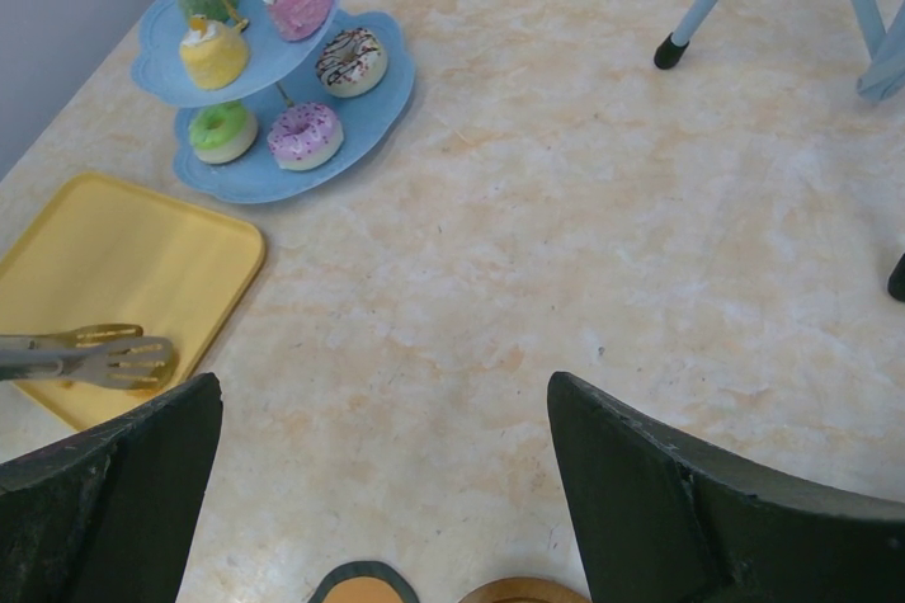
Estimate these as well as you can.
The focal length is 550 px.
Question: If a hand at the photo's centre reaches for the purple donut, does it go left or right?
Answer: Left

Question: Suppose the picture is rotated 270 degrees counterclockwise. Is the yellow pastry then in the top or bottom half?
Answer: Top

